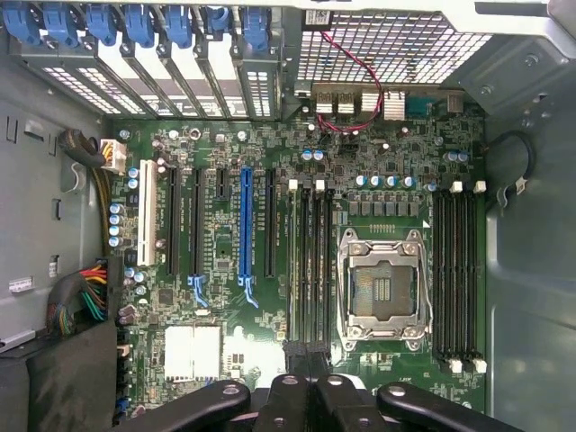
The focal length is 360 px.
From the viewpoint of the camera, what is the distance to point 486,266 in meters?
0.311

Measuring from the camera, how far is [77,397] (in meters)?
0.225

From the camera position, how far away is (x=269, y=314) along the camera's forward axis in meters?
0.304

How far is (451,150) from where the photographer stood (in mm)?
314

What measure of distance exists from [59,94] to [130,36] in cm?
9.3

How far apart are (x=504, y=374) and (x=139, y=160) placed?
0.354m

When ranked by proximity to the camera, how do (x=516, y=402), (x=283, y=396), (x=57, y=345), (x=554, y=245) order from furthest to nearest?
1. (x=516, y=402)
2. (x=554, y=245)
3. (x=57, y=345)
4. (x=283, y=396)

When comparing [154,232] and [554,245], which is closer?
[554,245]

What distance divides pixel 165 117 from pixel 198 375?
220 mm

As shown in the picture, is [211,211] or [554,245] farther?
[211,211]

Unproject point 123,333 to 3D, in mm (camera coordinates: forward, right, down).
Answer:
(296, -138, 95)

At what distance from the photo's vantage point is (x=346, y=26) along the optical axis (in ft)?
0.655

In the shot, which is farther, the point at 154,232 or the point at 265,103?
the point at 154,232

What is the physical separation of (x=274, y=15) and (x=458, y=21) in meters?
0.095

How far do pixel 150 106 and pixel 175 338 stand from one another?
0.623 ft

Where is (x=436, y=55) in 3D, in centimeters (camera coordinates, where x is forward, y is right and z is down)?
(23.2, 9.9, -10.9)

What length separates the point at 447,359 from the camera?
0.295m

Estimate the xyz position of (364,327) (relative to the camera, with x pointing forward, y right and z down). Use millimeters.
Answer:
(300, 65, 91)

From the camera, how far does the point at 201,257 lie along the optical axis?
0.301m

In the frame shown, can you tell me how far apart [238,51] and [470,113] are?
8.84 inches

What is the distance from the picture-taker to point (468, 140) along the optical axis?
31.5cm

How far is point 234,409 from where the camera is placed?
93 millimetres

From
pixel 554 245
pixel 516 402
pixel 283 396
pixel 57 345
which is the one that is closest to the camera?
pixel 283 396
